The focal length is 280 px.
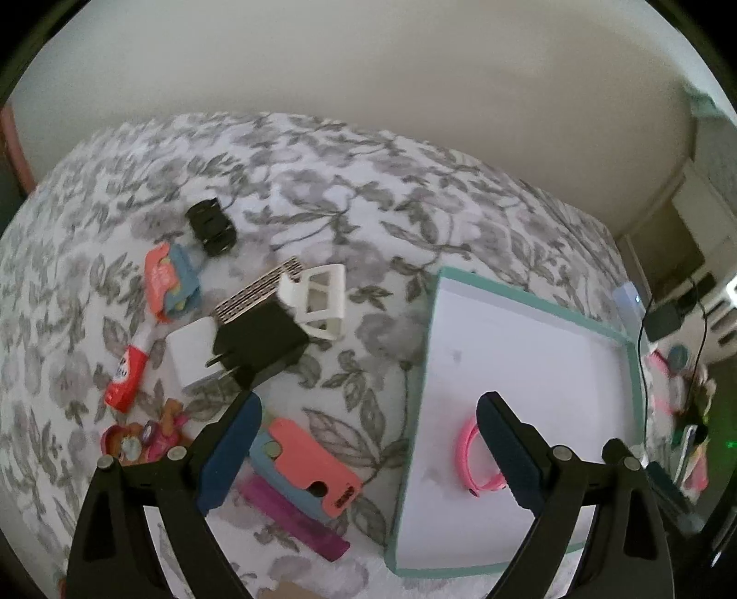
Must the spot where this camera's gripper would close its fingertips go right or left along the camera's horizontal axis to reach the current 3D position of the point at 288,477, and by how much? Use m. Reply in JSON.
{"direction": "left", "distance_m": 0.048}

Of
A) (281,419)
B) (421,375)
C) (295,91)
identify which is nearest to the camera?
(281,419)

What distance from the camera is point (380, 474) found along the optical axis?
174mm

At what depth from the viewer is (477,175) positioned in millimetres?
360

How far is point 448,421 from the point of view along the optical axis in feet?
0.641

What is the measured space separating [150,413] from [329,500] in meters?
0.146

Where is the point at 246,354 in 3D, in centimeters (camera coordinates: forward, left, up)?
(15.0, 6.9, -2.1)

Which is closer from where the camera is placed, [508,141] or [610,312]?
[610,312]

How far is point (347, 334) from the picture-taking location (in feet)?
0.713

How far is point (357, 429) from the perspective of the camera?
0.186 m

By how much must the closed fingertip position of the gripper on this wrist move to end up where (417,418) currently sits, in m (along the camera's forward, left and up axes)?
(0.036, -0.031, -0.028)

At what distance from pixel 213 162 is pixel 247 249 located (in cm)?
17.5

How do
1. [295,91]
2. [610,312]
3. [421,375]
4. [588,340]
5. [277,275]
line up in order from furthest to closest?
[295,91]
[610,312]
[588,340]
[277,275]
[421,375]

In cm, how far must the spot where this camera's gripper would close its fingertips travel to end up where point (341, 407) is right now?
7.0

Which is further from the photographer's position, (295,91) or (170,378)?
(295,91)

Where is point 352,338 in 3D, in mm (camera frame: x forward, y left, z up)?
(216, 12, -17)

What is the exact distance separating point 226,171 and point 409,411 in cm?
33.2

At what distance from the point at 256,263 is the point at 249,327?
0.293 feet

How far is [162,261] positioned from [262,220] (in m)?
0.105

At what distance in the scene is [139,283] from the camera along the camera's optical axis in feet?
0.660

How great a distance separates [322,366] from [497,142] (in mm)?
463

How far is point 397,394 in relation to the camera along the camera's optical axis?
202 millimetres

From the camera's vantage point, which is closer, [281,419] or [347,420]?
[281,419]

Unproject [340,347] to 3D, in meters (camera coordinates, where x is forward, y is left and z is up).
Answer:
(0.212, 0.020, -0.023)

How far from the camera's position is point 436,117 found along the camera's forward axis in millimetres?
376

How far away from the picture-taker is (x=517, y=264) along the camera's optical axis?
0.941 ft

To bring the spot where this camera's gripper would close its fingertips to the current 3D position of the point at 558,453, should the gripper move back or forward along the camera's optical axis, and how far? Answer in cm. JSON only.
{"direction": "back", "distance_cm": 6.7}
